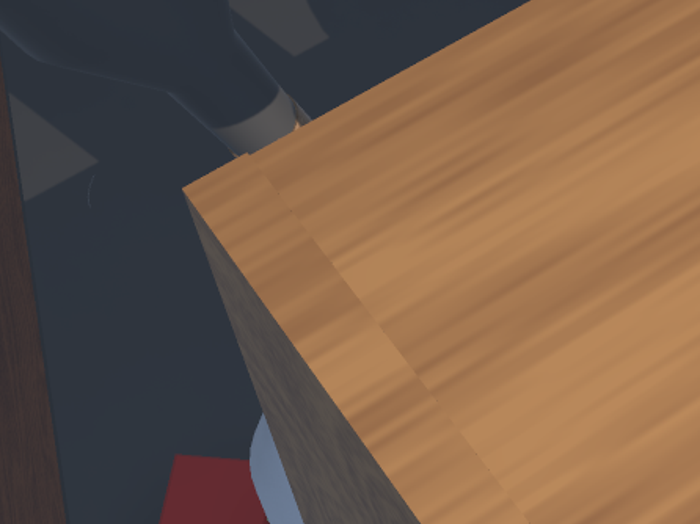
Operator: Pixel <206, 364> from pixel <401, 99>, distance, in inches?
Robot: The distance is about 15.9 inches.
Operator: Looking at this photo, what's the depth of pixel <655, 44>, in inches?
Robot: I'd estimate 11.2 inches.
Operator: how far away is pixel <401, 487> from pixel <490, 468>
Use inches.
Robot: It's about 0.6 inches.
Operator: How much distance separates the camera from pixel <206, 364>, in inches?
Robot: It's 26.5 inches away.
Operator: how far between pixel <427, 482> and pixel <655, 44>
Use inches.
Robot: Best guess: 3.9 inches.
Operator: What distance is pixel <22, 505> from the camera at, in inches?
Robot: Its depth is about 65.9 inches.
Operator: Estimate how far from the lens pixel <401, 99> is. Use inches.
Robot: Somewhere near 11.2 inches.
